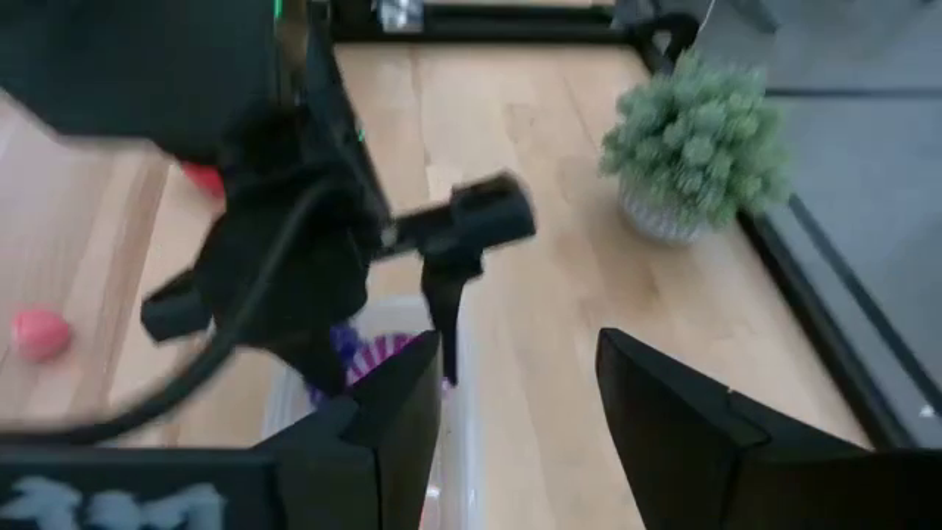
Which way, and how far, should the hand shift sideways to be centered on the pink fruit at x=40, y=329? [m] Round it. Use signs: + is right.
Answer: -0.30
Suppose you drive the end effector forward by 0.35 m. Would you still come up short of the pink fruit at x=40, y=329? (yes/no)
Answer: No
